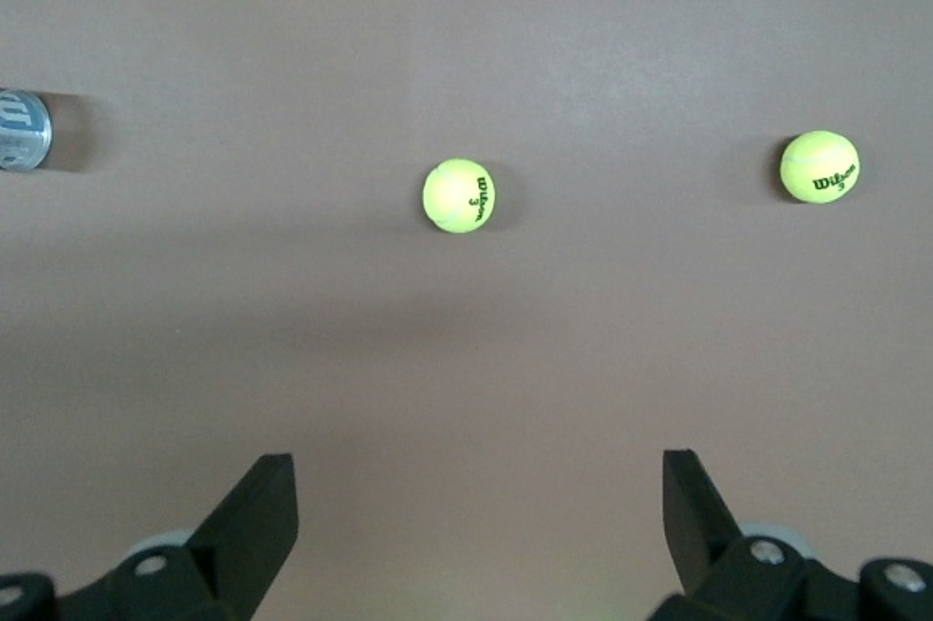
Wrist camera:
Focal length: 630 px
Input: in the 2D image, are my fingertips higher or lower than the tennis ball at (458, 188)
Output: Lower
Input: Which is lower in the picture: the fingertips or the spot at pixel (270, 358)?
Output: The fingertips
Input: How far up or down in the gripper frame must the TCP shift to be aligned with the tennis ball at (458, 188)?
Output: Up by 5.5 centimetres
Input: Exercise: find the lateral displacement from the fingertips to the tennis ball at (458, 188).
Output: Left by 4.1 centimetres
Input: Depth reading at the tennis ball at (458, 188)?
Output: 55.7 centimetres
